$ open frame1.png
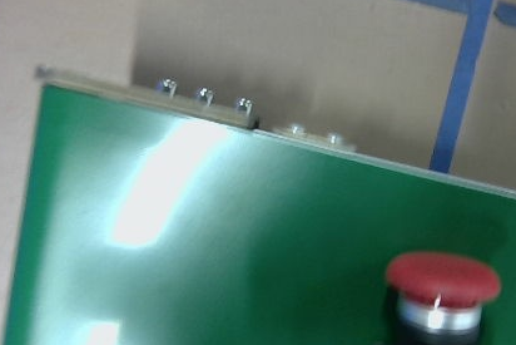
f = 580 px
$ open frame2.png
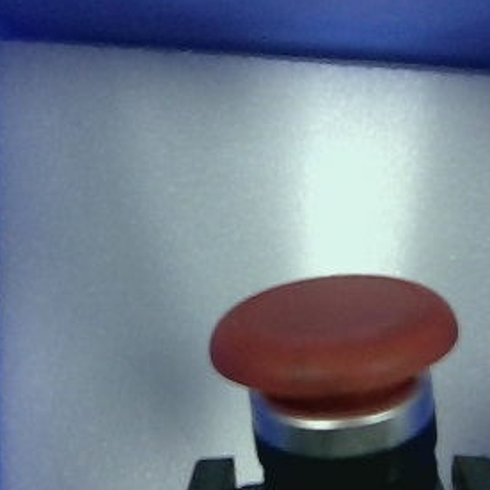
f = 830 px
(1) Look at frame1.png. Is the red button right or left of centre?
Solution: right
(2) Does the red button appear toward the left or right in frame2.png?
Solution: right
